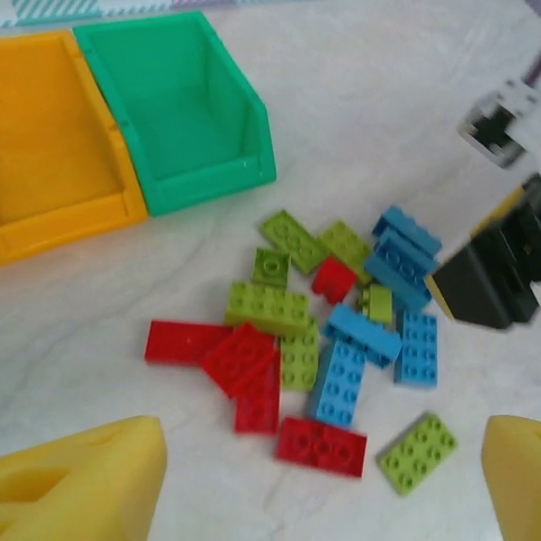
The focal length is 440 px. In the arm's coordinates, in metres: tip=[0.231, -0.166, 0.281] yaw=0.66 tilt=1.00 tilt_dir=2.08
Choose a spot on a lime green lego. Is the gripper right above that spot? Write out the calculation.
Lime green lego: at (428, 444)
Going straight down, the gripper lands at: (243, 501)
Offset right in the image ≈ 0.142 m
Offset up in the image ≈ 0.040 m
Image right, in the arm's axes = (cos(yaw), sin(yaw)) = (cos(0.66), sin(0.66)) = (0.790, 0.613)
Image up, in the arm's axes = (-sin(yaw), cos(yaw)) = (-0.613, 0.790)
Move = offset right * image right + offset up * image up = 0.142 * (0.790, 0.613) + 0.040 * (-0.613, 0.790) = (0.088, 0.119) m
New position = tip + move = (0.231, -0.166) + (0.088, 0.119) = (0.319, -0.047) m
Length of the move = sqrt(0.088^2 + 0.119^2) = 0.148 m
Lined up (within 0.02 m)? 0.148 >= 0.02, so no
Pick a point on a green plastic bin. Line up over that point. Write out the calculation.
Green plastic bin: at (189, 115)
Going straight down, the gripper lands at: (243, 501)
Offset right in the image ≈ -0.084 m
Offset up in the image ≈ 0.361 m
Image right, in the arm's axes = (cos(yaw), sin(yaw)) = (cos(0.66), sin(0.66)) = (0.790, 0.613)
Image up, in the arm's axes = (-sin(yaw), cos(yaw)) = (-0.613, 0.790)
Move = offset right * image right + offset up * image up = -0.084 * (0.790, 0.613) + 0.361 * (-0.613, 0.790) = (-0.288, 0.234) m
New position = tip + move = (0.231, -0.166) + (-0.288, 0.234) = (-0.057, 0.068) m
Length of the move = sqrt((-0.288)^2 + 0.234^2) = 0.371 m
Lined up before moving (within 0.02 m)? 0.371 >= 0.02, so no
